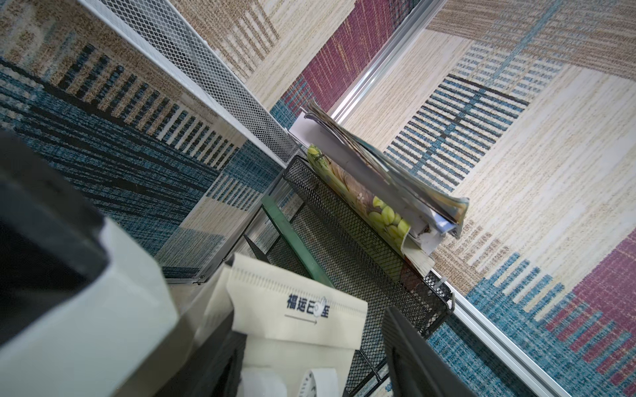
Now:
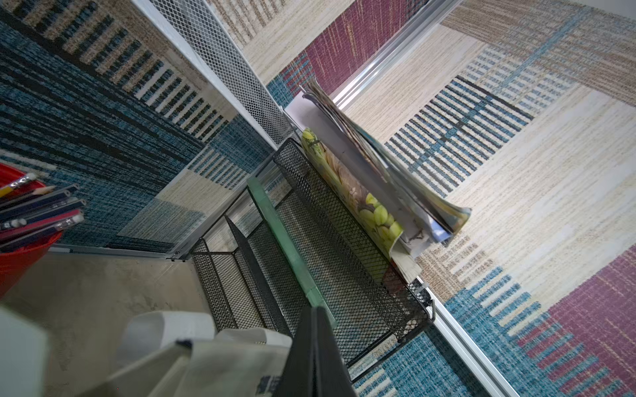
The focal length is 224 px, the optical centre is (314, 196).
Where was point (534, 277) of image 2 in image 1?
[552, 258]
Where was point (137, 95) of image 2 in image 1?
[159, 137]
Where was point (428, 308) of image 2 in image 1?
[449, 301]
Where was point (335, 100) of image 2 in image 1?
[335, 114]
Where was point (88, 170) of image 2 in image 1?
[121, 209]
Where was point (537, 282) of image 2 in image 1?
[556, 263]
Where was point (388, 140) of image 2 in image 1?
[389, 144]
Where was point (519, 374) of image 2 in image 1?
[553, 359]
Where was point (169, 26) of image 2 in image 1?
[183, 75]
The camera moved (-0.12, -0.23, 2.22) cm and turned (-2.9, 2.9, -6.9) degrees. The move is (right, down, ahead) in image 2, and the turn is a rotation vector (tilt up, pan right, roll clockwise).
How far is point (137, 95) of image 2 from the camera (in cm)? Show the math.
Match in image 1: (159, 137)
Lens distortion: small, but non-square pixels can throw off triangulation
Depth ≈ 31.7 cm
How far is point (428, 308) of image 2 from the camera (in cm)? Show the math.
Match in image 1: (449, 301)
Lens distortion: small, but non-square pixels can throw off triangulation
Depth ≈ 35.2 cm
